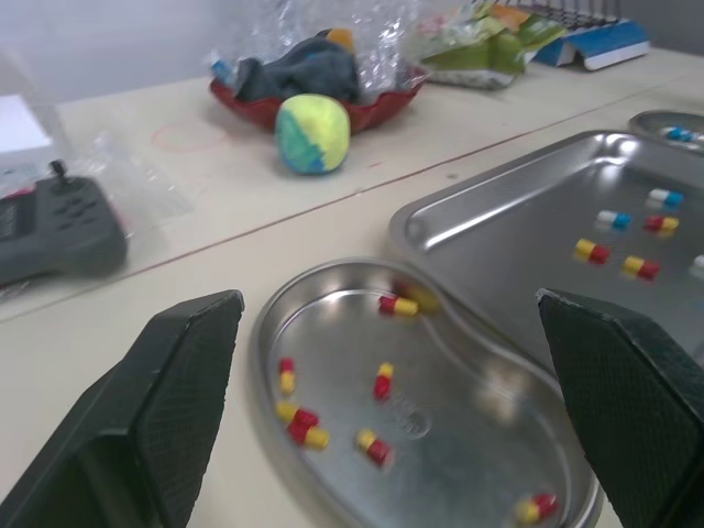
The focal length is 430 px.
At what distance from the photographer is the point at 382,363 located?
22.8 centimetres

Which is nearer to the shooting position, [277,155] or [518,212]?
[518,212]

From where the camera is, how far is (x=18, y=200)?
11.44 inches

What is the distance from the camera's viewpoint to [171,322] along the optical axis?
74 millimetres

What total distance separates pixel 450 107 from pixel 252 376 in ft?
1.461

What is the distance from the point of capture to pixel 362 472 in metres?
0.183

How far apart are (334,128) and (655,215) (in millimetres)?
266

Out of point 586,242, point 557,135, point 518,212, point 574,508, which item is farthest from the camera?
point 557,135

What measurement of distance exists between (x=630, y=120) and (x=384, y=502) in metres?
0.467

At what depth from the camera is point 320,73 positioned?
1.388 feet

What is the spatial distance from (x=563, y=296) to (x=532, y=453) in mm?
123

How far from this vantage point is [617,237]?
31.9 cm

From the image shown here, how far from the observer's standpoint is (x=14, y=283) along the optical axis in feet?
0.873

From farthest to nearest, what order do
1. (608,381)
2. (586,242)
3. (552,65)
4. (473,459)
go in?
(552,65) → (586,242) → (473,459) → (608,381)

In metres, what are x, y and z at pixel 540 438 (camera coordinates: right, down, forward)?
(0.081, 0.075, 0.188)

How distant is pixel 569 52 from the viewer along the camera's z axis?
24.96 inches

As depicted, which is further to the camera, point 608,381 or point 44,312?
point 44,312

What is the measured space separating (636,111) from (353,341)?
0.488 meters

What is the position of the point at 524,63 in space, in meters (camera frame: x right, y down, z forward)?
(0.203, -0.244, 0.515)

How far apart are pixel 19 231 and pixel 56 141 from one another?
0.317 ft

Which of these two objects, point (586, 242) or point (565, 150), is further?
point (565, 150)

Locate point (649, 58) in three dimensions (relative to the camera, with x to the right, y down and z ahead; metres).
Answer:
(0.481, -0.340, 0.698)

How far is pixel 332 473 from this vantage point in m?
0.183
